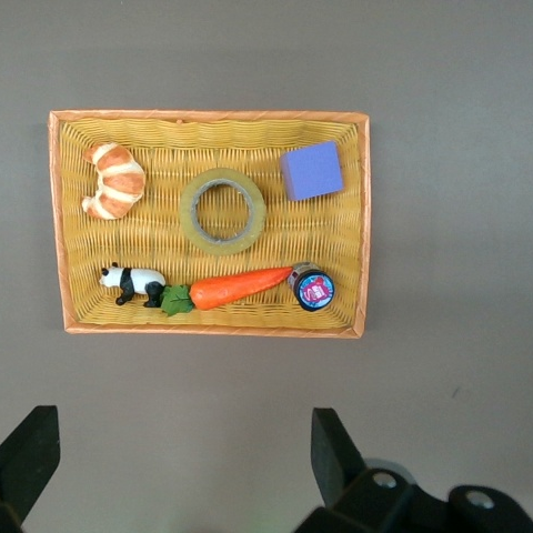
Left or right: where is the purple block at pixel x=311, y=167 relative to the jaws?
right
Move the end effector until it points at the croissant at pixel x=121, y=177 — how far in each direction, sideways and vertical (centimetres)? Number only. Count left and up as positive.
(10.6, 14.8)
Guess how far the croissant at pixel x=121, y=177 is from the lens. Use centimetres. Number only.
54.7
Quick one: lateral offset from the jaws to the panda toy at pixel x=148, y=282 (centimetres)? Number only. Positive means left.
7.7
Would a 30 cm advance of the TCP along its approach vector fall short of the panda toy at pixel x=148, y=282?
Yes.
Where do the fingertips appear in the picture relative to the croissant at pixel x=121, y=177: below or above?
Below.
